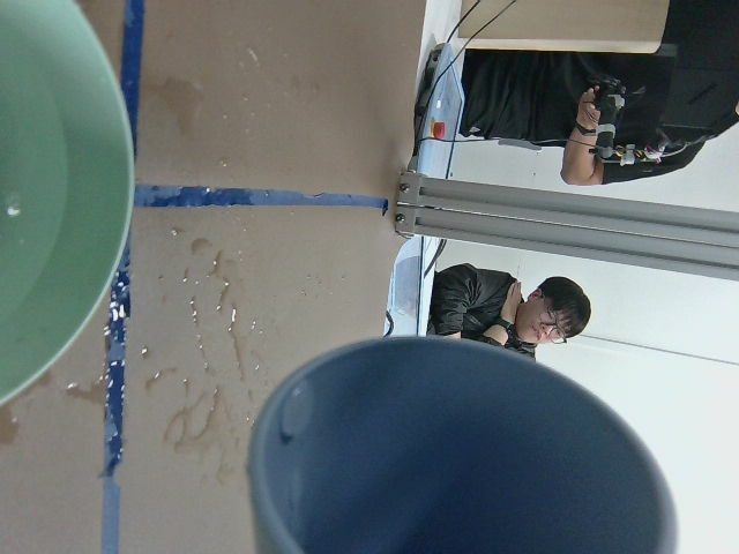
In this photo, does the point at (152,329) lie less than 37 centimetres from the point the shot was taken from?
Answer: yes
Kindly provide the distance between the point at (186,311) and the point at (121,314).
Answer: 4.5 centimetres
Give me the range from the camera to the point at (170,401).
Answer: 27.8 centimetres
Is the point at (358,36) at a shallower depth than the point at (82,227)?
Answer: no
